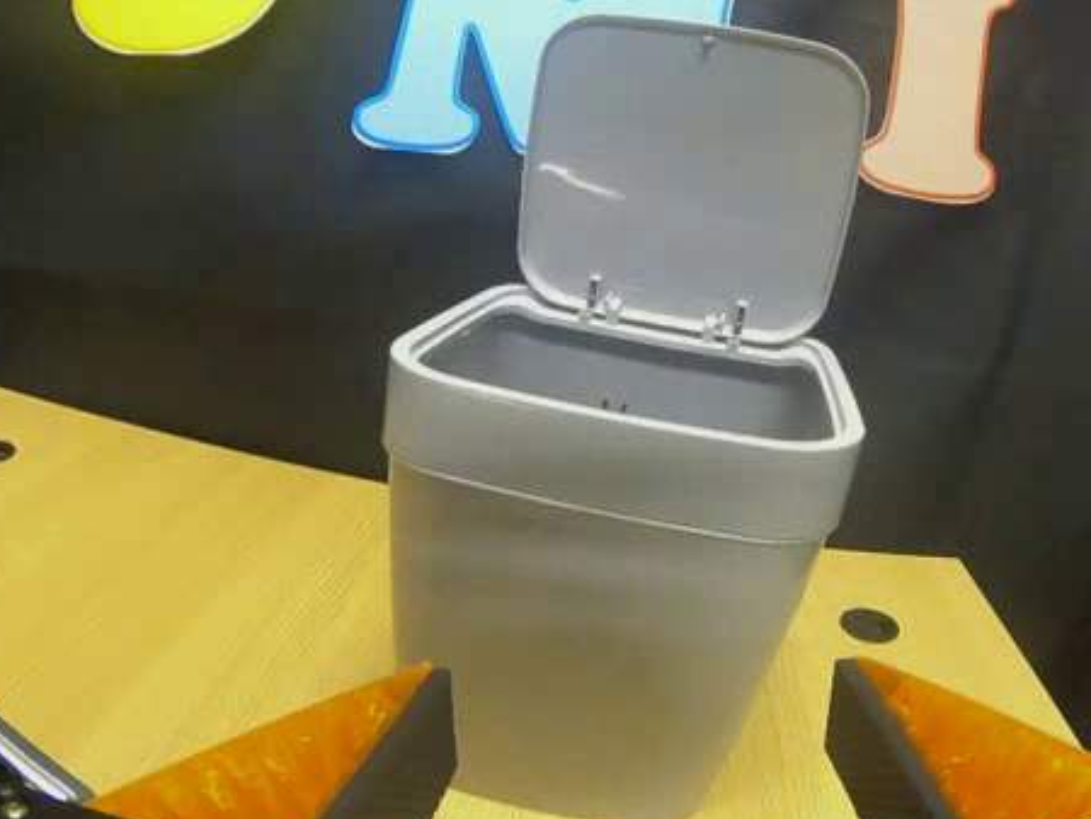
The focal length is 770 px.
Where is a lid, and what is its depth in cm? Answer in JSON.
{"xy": [701, 117], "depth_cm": 42.3}
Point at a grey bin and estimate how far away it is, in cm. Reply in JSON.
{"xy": [529, 451], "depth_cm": 28.4}
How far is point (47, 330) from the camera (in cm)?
63.5
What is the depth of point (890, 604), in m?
0.646
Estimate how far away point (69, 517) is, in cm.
49.5
